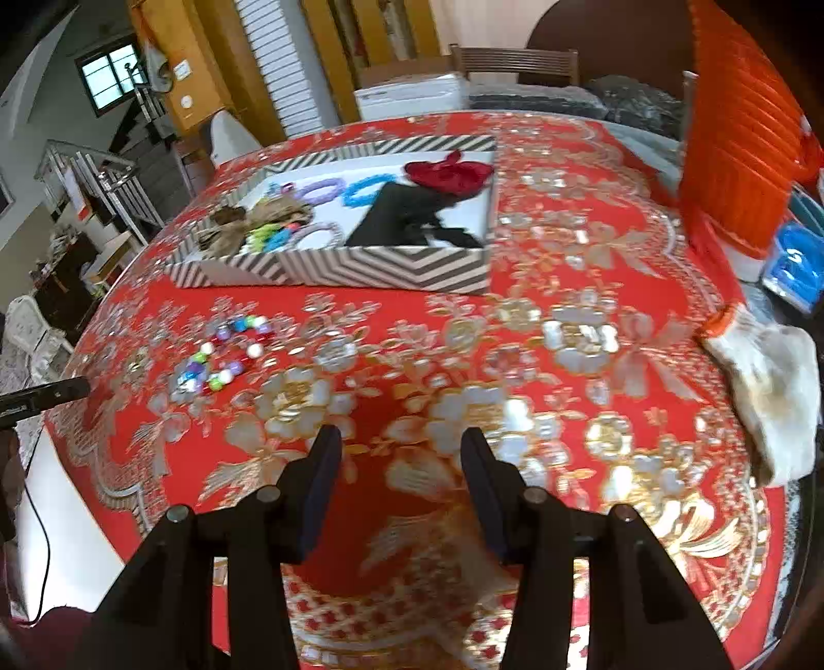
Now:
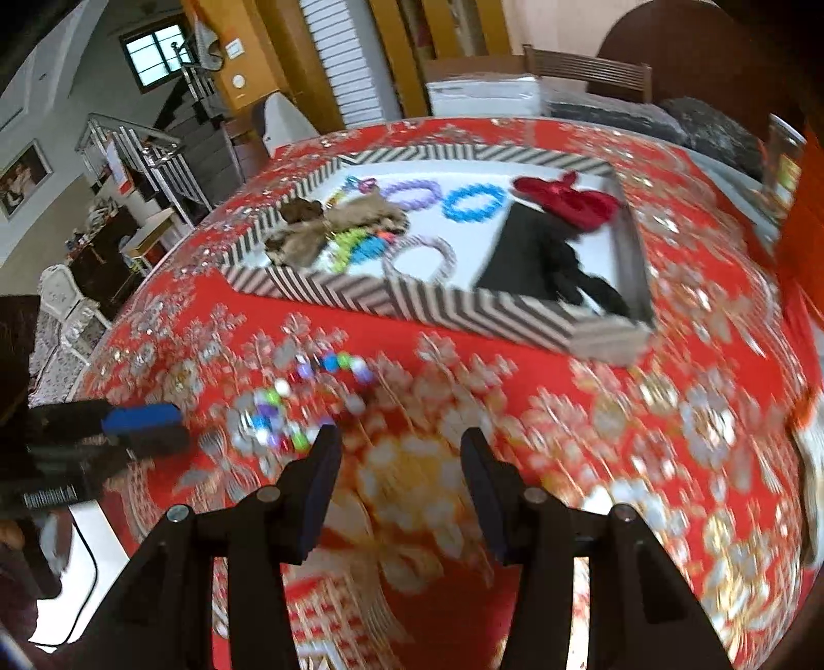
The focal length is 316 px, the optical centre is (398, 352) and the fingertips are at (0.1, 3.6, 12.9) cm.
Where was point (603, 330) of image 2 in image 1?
[439, 262]
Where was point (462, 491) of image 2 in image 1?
[327, 403]
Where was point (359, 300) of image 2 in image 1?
[263, 274]
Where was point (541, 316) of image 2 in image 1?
[386, 259]
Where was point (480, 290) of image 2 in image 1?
[335, 246]
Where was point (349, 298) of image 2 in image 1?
[256, 273]
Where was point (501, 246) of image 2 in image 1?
[369, 215]
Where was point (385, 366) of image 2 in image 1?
[280, 320]
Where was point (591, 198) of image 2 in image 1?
[465, 168]
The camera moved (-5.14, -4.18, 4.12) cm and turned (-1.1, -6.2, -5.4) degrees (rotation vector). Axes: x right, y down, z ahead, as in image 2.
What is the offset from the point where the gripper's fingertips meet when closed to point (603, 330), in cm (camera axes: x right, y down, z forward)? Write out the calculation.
Same point in image 1: (439, 262)
Lens distortion: too large to triangulate
Depth ~ 12.9 cm
Right of the camera ~ 9.9 cm
Down from the camera ~ -1.1 cm
Offset = (right, down, depth) - fingertips = (9.9, -1.1, 12.9) - (0.1, 3.6, 12.9) = (9.8, -4.7, 0.0) cm
Between the fingers? no
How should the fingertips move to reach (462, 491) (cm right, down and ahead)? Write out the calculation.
Same point in image 1: (327, 403)
Lens distortion: small
With the camera's turn undone = (327, 403) rotated by (1.1, 6.2, 5.4) degrees = (358, 391)
Disparity in x = 358 - 462 = -104 px
Pixels from centre = 358 - 398 = -40 px
Depth = (focal length * move right - pixels from centre * move ahead) / disparity = (316 * (-5.14) - (-40) * 4.12) / (-104) = (-1624.24 - (-164.8)) / (-104) = -1459.44 / (-104) = 14.0 cm
Right of the camera ~ 3.1 cm
Down from the camera ~ 6.7 cm
Offset = (right, down, depth) - fingertips = (3.1, 6.7, 14.0) - (0.1, 3.6, 12.9) = (3.0, 3.1, 1.1) cm
Between the fingers? no
